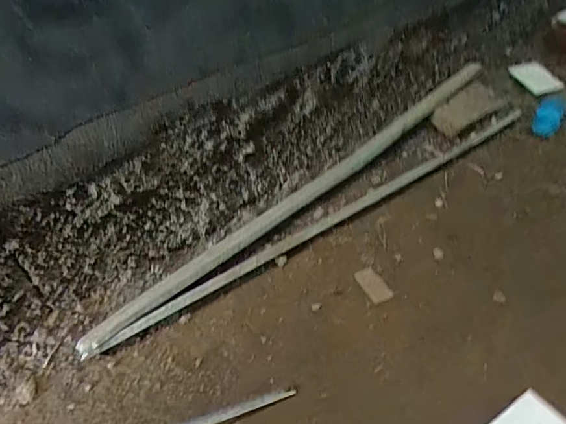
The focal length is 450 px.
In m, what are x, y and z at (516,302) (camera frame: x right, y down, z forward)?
(0.368, 0.143, 0.714)

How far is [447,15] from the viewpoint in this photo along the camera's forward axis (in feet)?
3.354

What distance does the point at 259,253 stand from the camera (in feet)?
2.623

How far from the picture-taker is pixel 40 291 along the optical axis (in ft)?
2.173

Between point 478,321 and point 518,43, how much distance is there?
0.888 metres

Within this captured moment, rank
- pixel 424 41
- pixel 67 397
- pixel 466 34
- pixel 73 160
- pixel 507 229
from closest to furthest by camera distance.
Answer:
pixel 73 160 < pixel 67 397 < pixel 507 229 < pixel 424 41 < pixel 466 34

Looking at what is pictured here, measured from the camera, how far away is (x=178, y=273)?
28.98 inches

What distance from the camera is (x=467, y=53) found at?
1.125 m

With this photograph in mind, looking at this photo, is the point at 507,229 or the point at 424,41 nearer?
the point at 507,229

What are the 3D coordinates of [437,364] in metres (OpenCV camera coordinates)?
(0.218, 0.216, 0.641)

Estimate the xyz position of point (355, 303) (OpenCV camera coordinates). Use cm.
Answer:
(11.7, 14.9, 73.4)

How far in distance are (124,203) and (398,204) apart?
1.679 ft

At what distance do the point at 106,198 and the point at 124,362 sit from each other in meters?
0.248

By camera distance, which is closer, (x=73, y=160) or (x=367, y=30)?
(x=73, y=160)

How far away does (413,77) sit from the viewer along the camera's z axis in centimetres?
100.3

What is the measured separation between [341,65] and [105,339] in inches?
23.67

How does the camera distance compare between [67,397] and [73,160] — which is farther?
[67,397]

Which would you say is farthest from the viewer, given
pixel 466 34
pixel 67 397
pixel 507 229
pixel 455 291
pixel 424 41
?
pixel 466 34

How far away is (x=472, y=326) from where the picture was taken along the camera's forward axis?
2.257 ft

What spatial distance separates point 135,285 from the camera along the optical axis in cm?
75.1

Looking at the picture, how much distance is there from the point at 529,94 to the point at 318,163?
63.8 cm

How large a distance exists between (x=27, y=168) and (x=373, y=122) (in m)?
0.699

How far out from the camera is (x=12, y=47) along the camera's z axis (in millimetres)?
457
